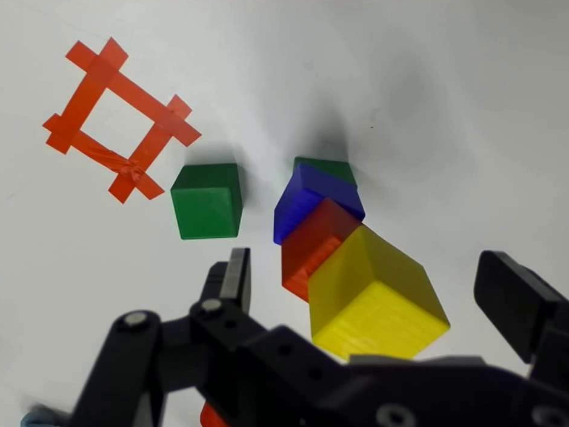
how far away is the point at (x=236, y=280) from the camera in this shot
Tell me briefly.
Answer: That's 0.131 m.
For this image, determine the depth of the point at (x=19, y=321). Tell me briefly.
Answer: It's roughly 0.470 m from the lens.
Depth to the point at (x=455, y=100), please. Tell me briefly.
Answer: That's 0.346 m.
